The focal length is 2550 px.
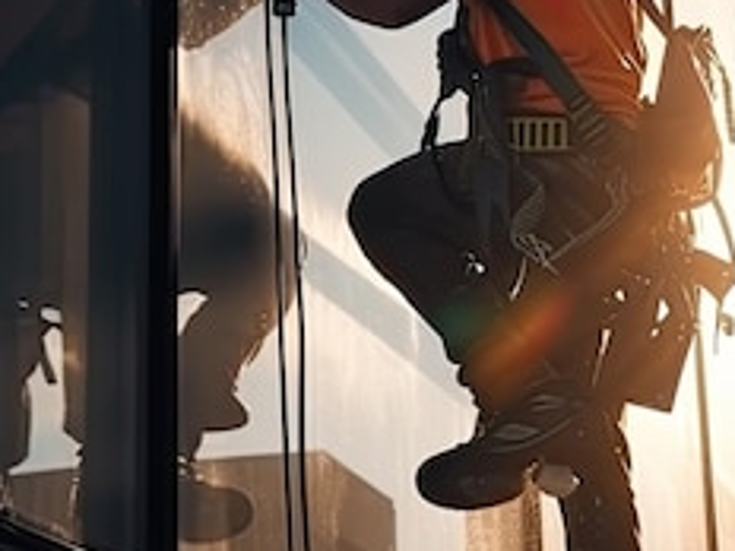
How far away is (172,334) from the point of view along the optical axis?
3.91m

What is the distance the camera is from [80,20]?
12.5 ft

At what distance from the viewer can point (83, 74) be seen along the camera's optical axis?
3786 mm

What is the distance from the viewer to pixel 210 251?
413cm

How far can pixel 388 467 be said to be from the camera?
4915 millimetres

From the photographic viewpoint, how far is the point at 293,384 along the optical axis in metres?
4.40

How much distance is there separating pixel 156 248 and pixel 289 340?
548 millimetres

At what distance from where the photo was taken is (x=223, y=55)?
430cm

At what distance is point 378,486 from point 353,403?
0.64 feet

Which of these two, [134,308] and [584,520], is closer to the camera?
[134,308]

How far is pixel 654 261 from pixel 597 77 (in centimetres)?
37

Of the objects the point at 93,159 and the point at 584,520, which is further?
the point at 584,520

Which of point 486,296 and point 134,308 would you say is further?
point 486,296

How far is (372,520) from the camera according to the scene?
475 cm

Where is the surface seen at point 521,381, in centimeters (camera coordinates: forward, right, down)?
(464, 28, 19)

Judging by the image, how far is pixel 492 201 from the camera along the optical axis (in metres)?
4.61

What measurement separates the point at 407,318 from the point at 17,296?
1.73 metres

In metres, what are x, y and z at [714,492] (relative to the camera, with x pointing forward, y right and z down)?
(7.89, 1.07, 0.67)

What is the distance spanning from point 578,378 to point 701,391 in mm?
3167

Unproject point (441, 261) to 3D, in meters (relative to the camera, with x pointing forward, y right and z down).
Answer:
(4.73, 0.14, -0.03)

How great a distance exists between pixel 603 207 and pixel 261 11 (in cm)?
73
